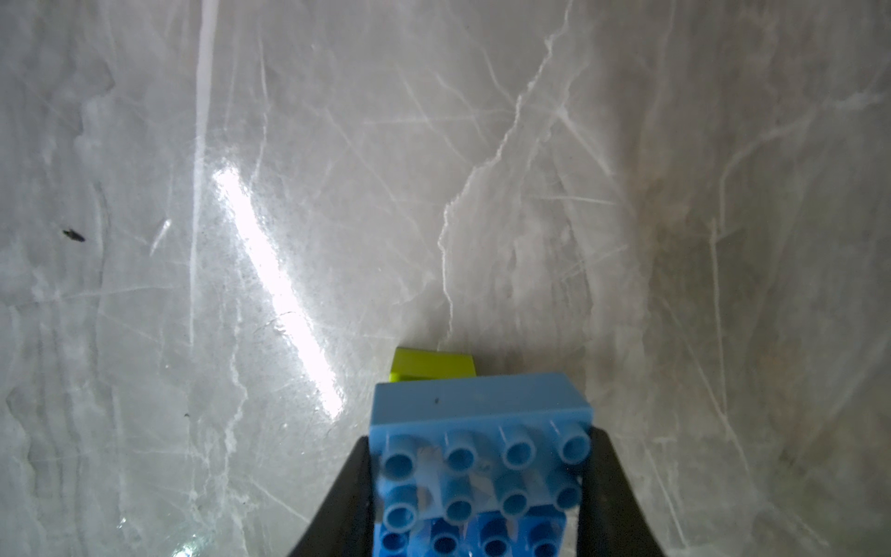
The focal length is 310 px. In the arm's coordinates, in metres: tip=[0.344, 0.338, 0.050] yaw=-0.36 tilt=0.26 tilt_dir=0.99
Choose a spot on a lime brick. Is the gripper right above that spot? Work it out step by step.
Lime brick: at (432, 363)
Going straight down, the gripper lands at: (445, 455)
Offset right in the picture ~ -0.004 m
Offset up in the picture ~ 0.013 m
Picture right, in the arm's axes = (cos(yaw), sin(yaw)) = (cos(-0.36), sin(-0.36)) = (0.936, -0.352)
Picture up, in the arm's axes = (-sin(yaw), cos(yaw)) = (0.352, 0.936)
Move = offset right * picture right + offset up * picture up = -0.004 * (0.936, -0.352) + 0.013 * (0.352, 0.936) = (0.001, 0.014) m
Target = tip + move = (0.344, 0.338) + (0.001, 0.014) = (0.345, 0.352) m
Length of the move = sqrt(0.001**2 + 0.014**2) = 0.014 m
Lined up (within 0.02 m)? 0.014 < 0.02, so yes
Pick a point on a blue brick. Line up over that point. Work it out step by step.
Blue brick: at (481, 404)
Going straight down, the gripper lands at: (445, 455)
Offset right in the picture ~ 0.009 m
Offset up in the picture ~ 0.017 m
Picture right, in the arm's axes = (cos(yaw), sin(yaw)) = (cos(-0.36), sin(-0.36)) = (0.936, -0.352)
Picture up, in the arm's axes = (-sin(yaw), cos(yaw)) = (0.352, 0.936)
Move = offset right * picture right + offset up * picture up = 0.009 * (0.936, -0.352) + 0.017 * (0.352, 0.936) = (0.014, 0.013) m
Target = tip + move = (0.344, 0.338) + (0.014, 0.013) = (0.358, 0.351) m
Length of the move = sqrt(0.014**2 + 0.013**2) = 0.019 m
Lined up before moving (within 0.02 m)? 0.019 < 0.02, so yes
